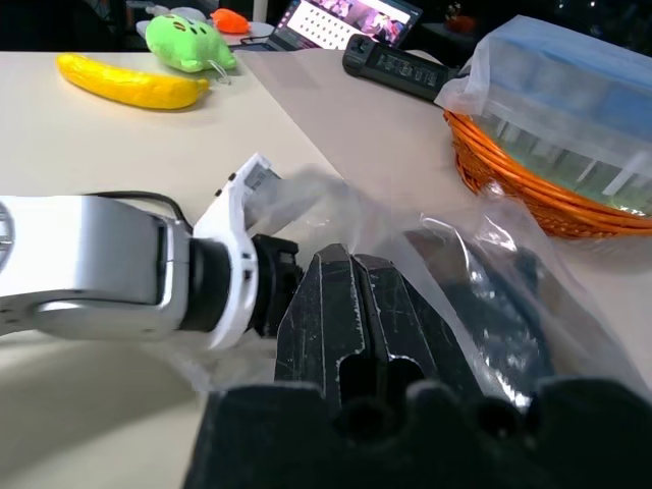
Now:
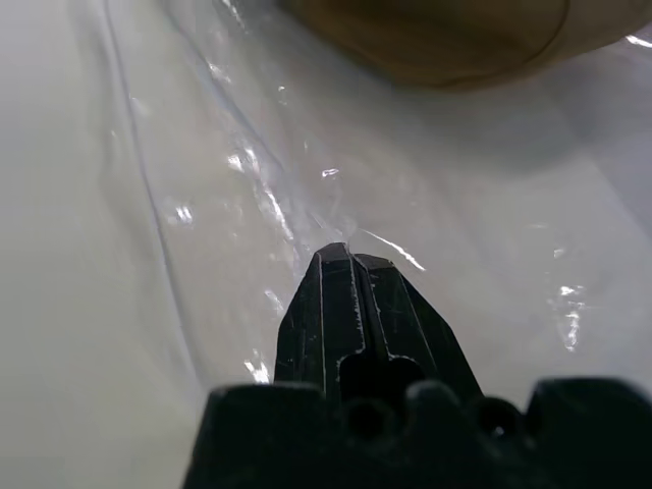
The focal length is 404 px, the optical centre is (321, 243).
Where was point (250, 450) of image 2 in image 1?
on the gripper
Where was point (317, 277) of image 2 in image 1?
on the gripper
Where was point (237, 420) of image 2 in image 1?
on the gripper
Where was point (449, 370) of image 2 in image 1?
on the gripper
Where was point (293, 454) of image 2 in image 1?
on the gripper
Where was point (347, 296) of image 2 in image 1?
on the gripper
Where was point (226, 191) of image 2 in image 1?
hidden
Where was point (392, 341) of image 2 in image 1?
on the gripper
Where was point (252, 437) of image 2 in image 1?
on the gripper
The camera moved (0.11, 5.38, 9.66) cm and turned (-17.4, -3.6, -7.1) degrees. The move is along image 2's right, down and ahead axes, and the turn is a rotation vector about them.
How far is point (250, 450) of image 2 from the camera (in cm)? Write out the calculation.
Same point in image 1: it moves with the camera, so can't triangulate
Estimated depth ≈ 5.0 cm
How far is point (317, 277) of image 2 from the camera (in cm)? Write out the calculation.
Same point in image 1: it moves with the camera, so can't triangulate
Estimated depth ≈ 7.9 cm
